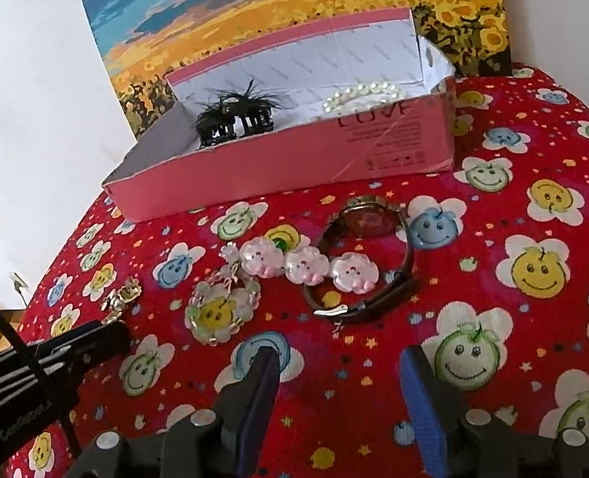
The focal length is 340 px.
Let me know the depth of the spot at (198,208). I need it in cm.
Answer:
25.6 centimeters
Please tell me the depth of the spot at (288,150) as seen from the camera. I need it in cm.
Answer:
19.9 centimeters
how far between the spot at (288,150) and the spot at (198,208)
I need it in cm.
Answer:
9.6 centimeters
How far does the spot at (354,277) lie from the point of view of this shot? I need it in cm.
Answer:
14.9 centimeters
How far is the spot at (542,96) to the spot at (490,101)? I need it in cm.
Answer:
6.1 centimeters
